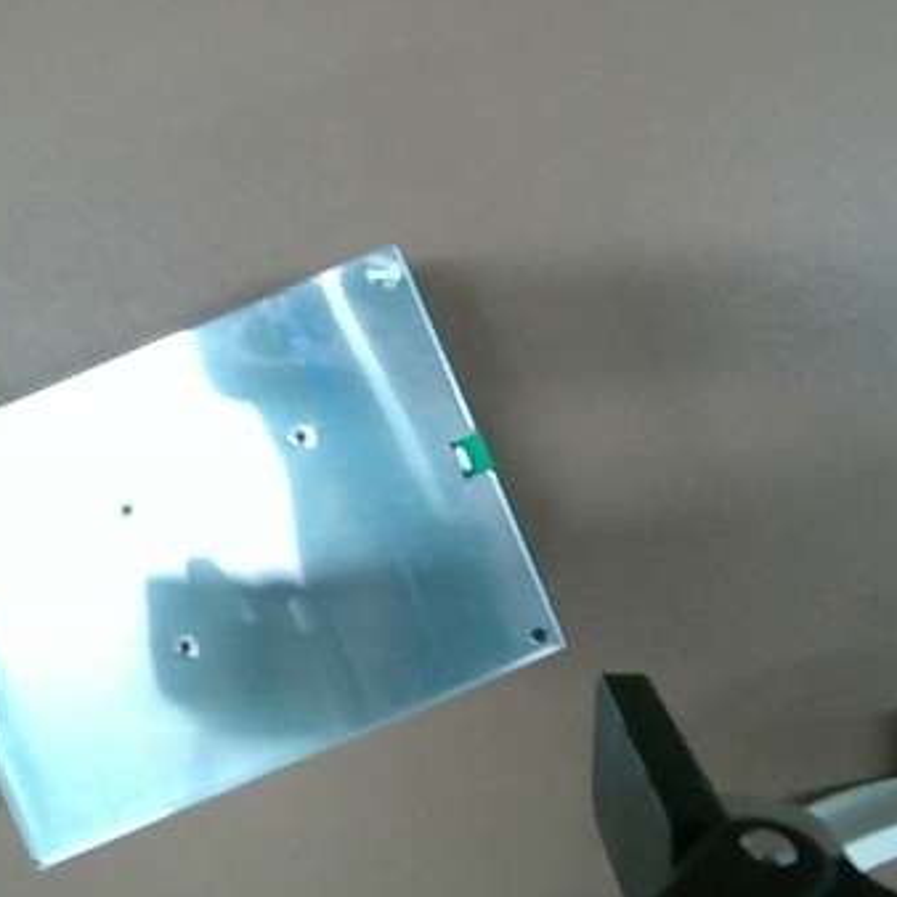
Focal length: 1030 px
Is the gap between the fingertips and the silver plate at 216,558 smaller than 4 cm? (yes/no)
No.
